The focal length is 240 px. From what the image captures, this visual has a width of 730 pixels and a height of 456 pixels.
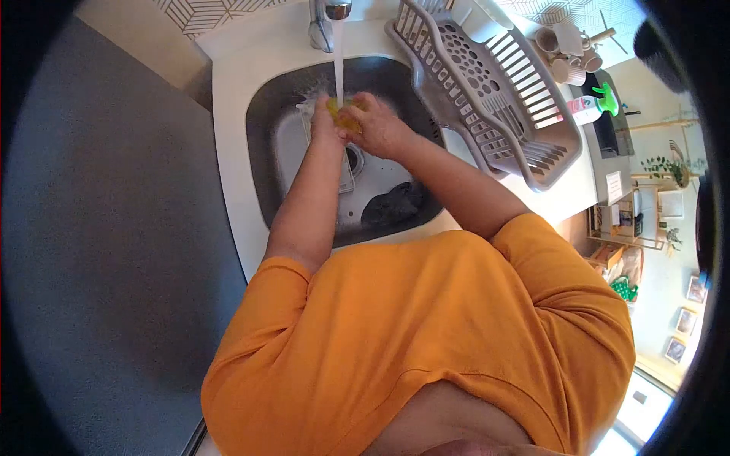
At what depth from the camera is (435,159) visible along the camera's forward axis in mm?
322

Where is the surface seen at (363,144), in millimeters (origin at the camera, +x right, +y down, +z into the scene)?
(8, -138, 366)

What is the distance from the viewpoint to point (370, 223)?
61.6cm

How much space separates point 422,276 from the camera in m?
0.212

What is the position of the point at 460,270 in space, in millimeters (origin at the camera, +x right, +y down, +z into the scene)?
(100, 40, 210)

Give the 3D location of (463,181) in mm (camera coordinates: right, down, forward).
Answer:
(148, -67, 301)

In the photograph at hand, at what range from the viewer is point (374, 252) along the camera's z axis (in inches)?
10.06

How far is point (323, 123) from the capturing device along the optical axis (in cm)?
39.3

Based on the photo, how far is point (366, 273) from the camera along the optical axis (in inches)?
9.04

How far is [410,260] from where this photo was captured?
0.764 feet

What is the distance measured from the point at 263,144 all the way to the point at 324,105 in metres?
0.240

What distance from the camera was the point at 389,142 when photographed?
34.6 cm

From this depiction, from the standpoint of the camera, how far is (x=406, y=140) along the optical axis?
1.114 feet
